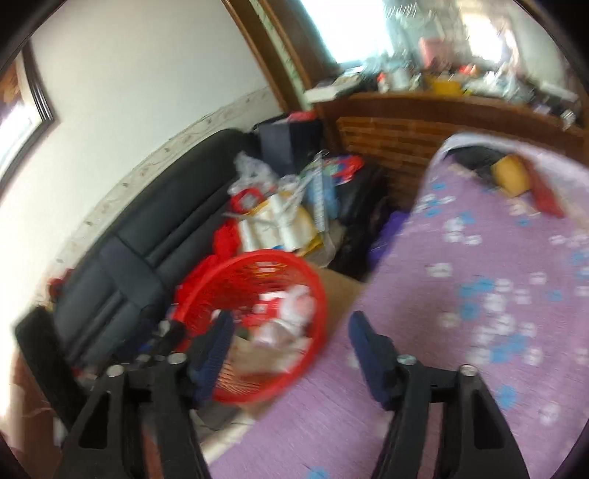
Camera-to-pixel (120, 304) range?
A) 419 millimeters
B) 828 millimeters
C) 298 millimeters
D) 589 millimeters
B

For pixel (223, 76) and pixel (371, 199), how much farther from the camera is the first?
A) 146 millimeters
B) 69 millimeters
A

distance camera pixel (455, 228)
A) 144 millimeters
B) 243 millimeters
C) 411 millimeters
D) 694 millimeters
B

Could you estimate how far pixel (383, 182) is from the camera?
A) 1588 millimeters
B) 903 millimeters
B

